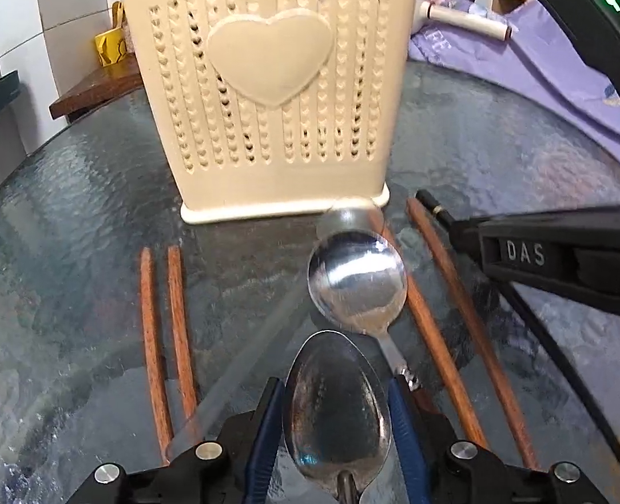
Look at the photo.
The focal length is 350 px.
- In this picture, how far from the camera is the steel spoon at pixel (335, 412)?
- 10.3 cm
- How far does the camera sit from the spot at (560, 354)?
- 13.7 cm
- Of the cream perforated utensil holder at pixel (275, 98) and the spot at (383, 425), which lies nearer to the camera?
- the spot at (383, 425)
- Estimate how far from the lens the spot at (613, 289) is.
- 5.3 cm
- Range to the spot at (127, 484)?
- 5.9 cm
- From this vantage point, how far off is the spot at (362, 93)?
- 16.3 cm
- Estimate how far from the lens the spot at (368, 54) is.
- 14.7 cm
- Depth of the spot at (513, 318) from the viewer?
- 15.5 cm
